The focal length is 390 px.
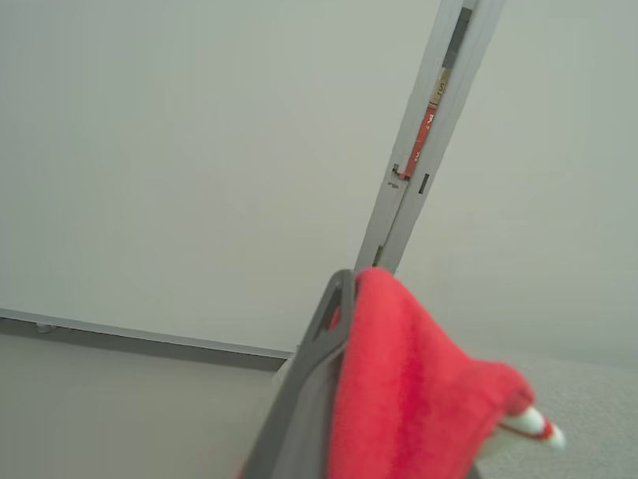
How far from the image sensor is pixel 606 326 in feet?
2.559

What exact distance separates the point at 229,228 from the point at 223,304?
0.154 m

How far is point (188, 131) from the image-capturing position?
58.7 centimetres

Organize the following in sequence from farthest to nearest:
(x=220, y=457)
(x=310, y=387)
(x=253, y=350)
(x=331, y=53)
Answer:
(x=253, y=350) > (x=220, y=457) > (x=331, y=53) > (x=310, y=387)

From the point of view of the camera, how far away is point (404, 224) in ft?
2.202

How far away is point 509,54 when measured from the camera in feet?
1.808

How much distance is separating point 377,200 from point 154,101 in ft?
1.197

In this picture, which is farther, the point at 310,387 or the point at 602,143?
the point at 602,143

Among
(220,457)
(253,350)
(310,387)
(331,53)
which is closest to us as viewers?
(310,387)

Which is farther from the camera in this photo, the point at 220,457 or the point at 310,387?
the point at 220,457

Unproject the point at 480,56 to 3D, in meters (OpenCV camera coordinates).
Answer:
(0.237, -0.268, 0.553)

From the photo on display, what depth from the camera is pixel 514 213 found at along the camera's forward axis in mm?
662

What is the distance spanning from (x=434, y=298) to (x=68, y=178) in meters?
0.653

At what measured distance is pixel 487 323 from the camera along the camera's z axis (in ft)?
2.520

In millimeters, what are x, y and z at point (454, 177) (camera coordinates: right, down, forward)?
(227, -103, 632)

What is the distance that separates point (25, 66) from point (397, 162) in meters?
0.541

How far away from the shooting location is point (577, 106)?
1.910ft

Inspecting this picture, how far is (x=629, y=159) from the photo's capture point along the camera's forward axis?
62.1 cm

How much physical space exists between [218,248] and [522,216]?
21.07 inches

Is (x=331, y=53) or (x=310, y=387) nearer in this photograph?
(x=310, y=387)

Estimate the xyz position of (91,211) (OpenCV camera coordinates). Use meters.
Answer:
(-0.359, -0.043, 0.634)

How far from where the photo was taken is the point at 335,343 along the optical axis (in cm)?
8.2

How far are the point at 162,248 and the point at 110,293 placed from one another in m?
0.136
